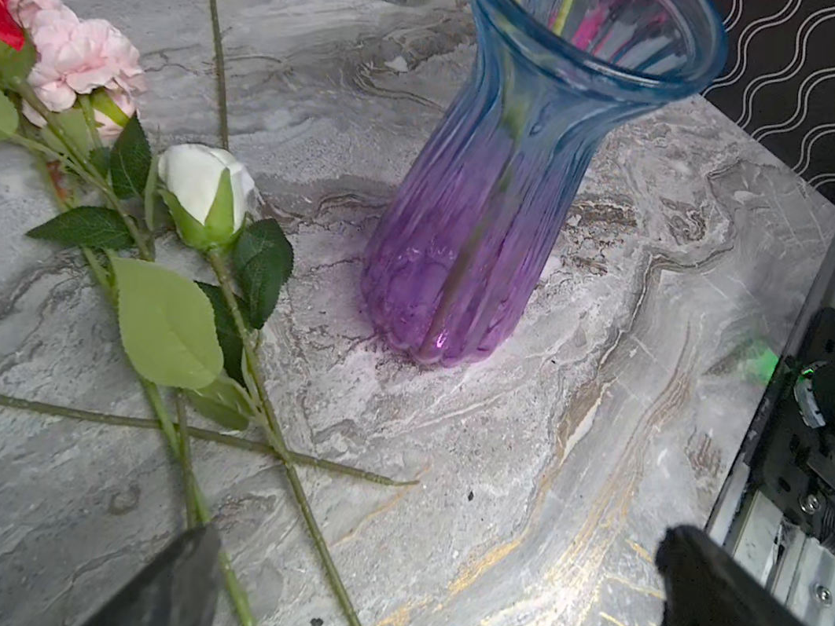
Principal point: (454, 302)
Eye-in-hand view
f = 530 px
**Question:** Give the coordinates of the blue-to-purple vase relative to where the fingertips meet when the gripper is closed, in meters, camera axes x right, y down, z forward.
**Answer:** (0.012, -0.073, 0.154)

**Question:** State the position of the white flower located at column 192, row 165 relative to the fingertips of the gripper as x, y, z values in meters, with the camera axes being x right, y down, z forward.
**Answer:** (-0.146, -0.111, 0.212)

